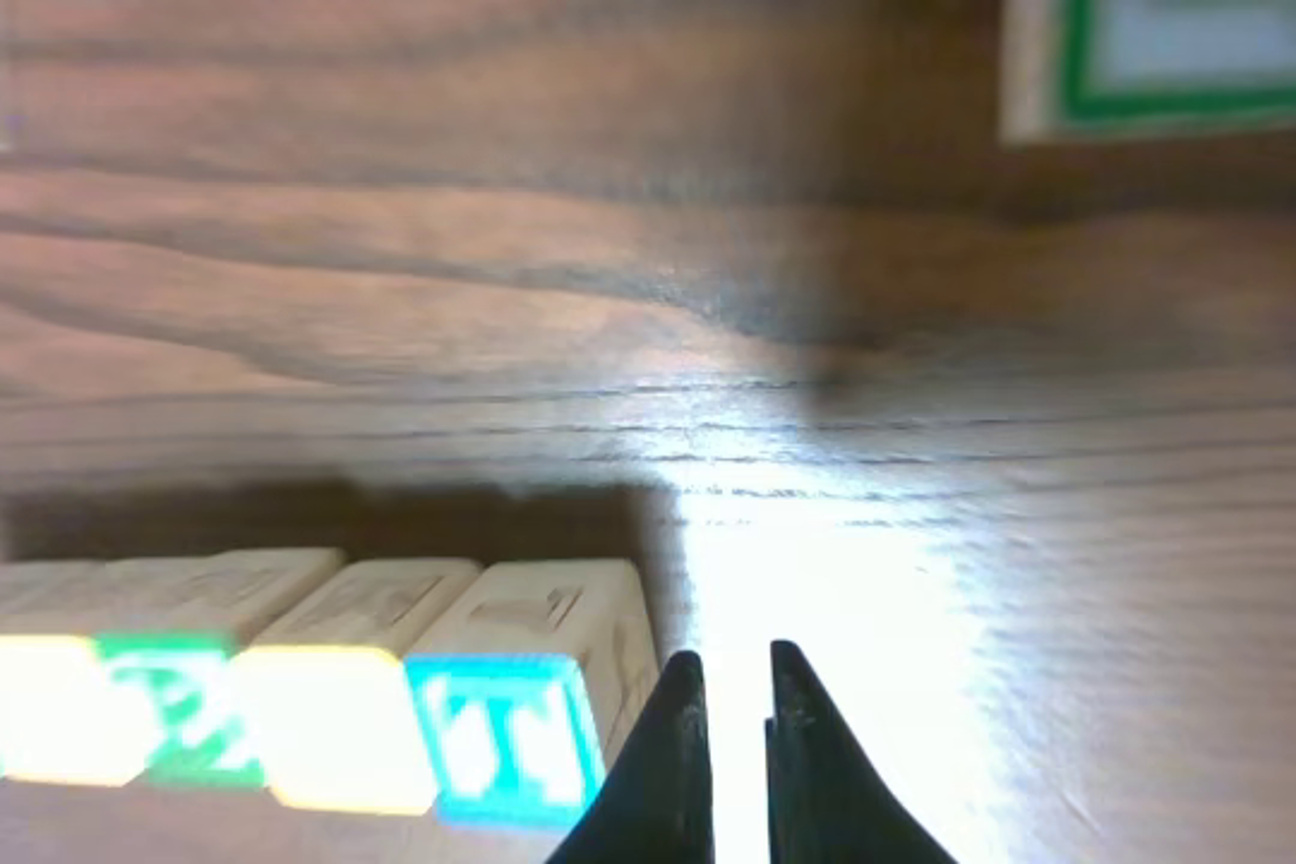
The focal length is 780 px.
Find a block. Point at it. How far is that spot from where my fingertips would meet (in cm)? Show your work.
Where the fingertips would meet: pixel (710, 714), depth ≈ 9.5 cm
Block: pixel (322, 687), depth ≈ 11.9 cm
Ahead = object depth - fingertip depth = 11.9 - 9.5 = 2.4 cm
Right of the fingertips ≈ -6.0 cm
Down from the fingertips ≈ 0.5 cm
Straight-line distance = √(ahead² + right² + down²) = √(2.4² + (-6.0)² + 0.5²) = 6.5 cm
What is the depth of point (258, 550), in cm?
15.5
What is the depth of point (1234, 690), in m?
0.12
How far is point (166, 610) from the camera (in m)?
0.14
